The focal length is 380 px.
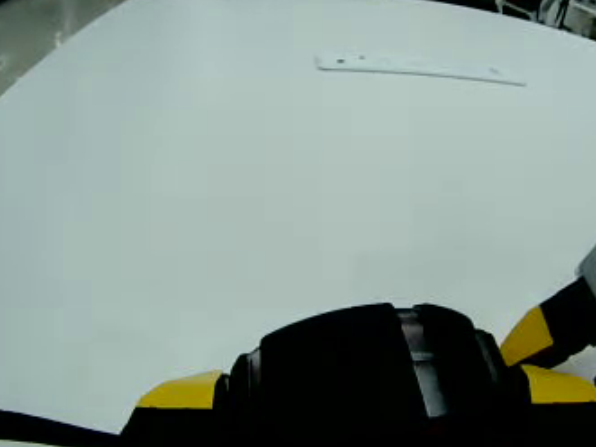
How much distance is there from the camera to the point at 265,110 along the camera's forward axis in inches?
13.19

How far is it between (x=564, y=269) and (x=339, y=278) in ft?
0.464

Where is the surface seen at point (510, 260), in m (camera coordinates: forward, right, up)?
(0.204, 0.126, -0.025)

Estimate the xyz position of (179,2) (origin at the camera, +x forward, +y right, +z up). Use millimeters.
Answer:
(711, -287, 461)

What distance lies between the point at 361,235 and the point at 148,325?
13.1 cm

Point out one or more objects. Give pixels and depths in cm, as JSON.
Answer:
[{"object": "black tape measure", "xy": [357, 437], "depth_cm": 7.2}]

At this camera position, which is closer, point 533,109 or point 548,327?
point 548,327

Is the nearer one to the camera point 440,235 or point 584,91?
point 440,235

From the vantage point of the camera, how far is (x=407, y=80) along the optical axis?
394 millimetres

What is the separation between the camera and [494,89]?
393 millimetres

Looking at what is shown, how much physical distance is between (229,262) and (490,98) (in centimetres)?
33.9

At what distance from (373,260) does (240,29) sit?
0.467 meters

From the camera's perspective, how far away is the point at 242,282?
0.202 meters

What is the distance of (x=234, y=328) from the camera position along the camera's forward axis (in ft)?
0.596

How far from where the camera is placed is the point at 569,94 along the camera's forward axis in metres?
0.406

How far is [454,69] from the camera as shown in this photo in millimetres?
428

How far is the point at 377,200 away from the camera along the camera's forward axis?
0.246 metres

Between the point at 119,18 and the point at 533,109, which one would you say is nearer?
the point at 533,109
